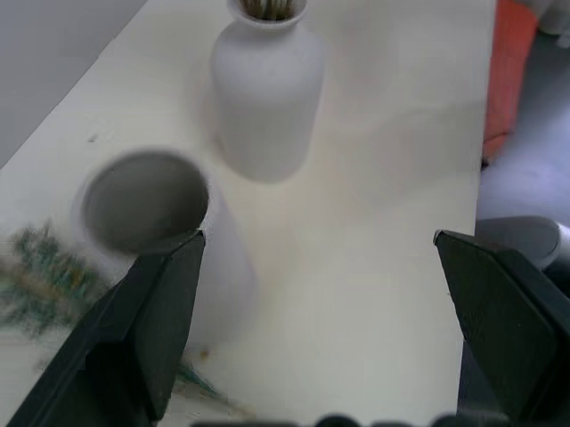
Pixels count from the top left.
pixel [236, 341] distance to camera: 24.5 centimetres
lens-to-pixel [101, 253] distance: 12.7 centimetres
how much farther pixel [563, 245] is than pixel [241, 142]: 12.3 centimetres
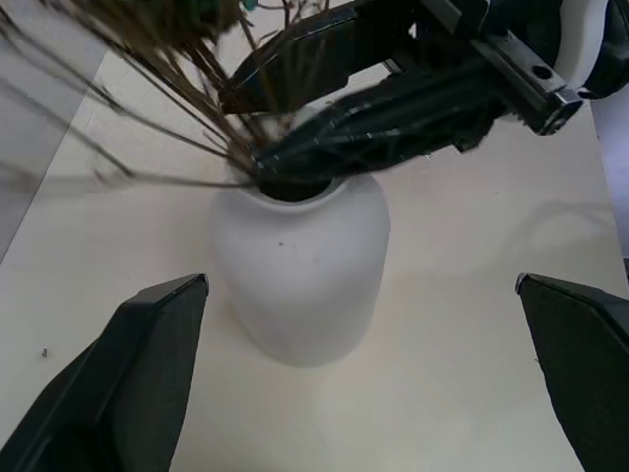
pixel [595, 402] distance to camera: 7.6 centimetres
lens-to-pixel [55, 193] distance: 33.4 centimetres
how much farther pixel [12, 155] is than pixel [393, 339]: 7.5 centimetres
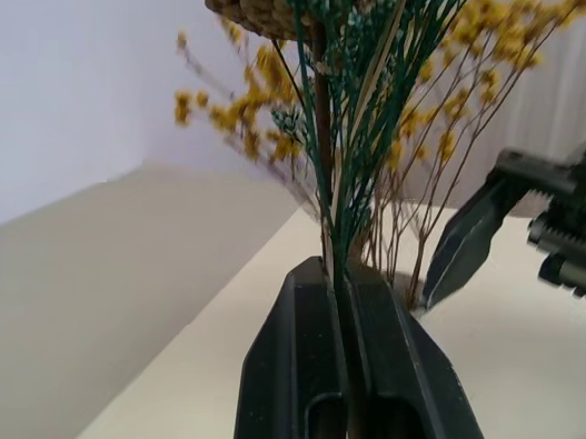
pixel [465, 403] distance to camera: 6.2 centimetres
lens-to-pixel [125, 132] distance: 82.8 centimetres
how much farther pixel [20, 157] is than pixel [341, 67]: 54.5 centimetres
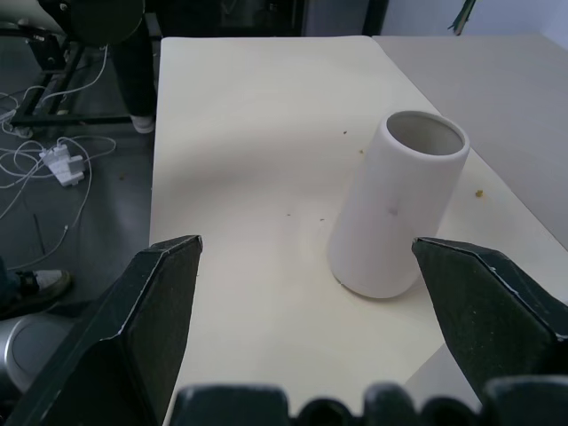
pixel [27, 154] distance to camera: 131.4 centimetres
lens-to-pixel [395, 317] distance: 28.5 centimetres
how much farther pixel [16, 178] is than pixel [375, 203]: 100.4 centimetres
